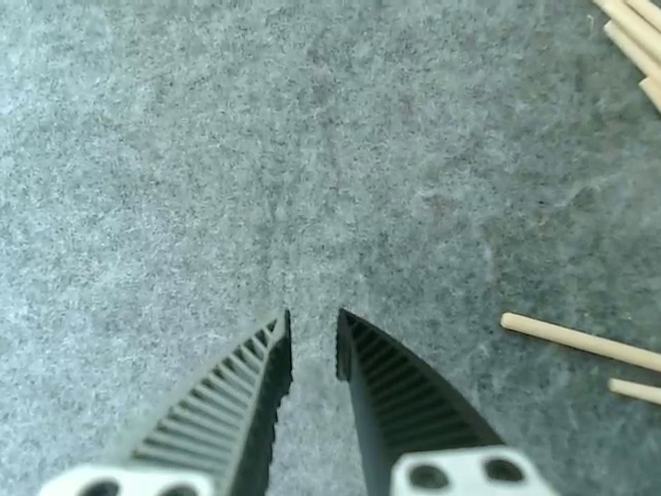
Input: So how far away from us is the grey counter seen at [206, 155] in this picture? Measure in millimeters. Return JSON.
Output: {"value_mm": 195}
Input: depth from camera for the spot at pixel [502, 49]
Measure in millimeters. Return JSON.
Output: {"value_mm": 183}
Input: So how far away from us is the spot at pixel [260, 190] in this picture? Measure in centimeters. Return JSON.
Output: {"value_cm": 18.9}
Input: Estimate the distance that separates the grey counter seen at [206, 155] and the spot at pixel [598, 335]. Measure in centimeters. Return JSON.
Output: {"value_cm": 16.4}
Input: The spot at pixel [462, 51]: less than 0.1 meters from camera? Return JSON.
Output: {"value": false}
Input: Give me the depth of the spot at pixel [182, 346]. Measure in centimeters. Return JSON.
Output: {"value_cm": 18.5}
